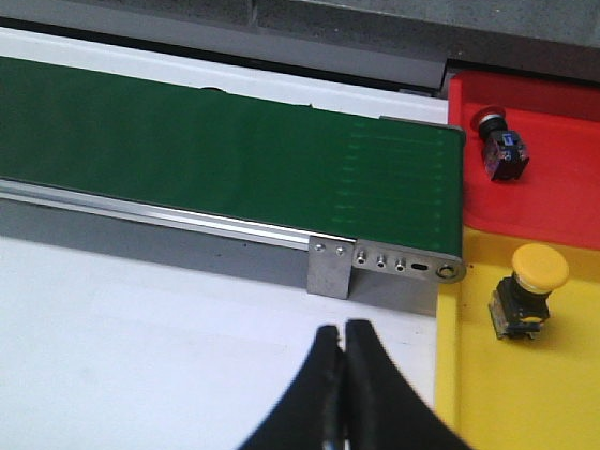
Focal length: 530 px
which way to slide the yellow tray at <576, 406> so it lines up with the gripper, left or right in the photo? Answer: left
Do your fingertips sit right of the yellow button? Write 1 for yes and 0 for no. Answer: 0
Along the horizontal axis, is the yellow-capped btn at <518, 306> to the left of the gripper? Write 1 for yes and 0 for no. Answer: 0
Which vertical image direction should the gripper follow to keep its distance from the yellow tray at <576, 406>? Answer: up
